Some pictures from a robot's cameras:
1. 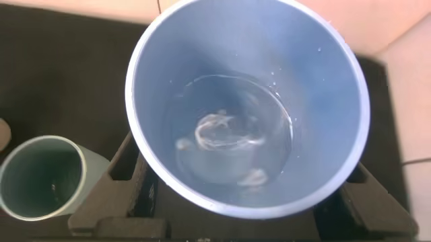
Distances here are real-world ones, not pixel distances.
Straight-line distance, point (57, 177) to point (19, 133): 0.101 m.
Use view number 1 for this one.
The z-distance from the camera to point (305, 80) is 0.109 m.
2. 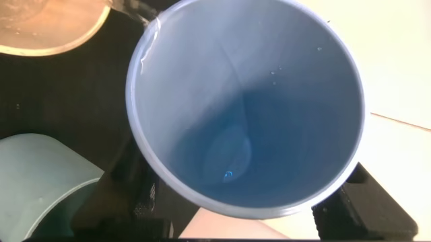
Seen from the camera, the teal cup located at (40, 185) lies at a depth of 0.137 m.
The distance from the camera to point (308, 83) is 0.101 m.
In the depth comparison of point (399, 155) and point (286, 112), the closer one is point (286, 112).
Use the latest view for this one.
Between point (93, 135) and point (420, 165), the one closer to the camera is point (93, 135).
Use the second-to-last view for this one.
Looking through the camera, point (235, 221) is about 0.283 m away.
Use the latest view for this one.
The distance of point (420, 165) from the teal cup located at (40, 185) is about 0.498 m.
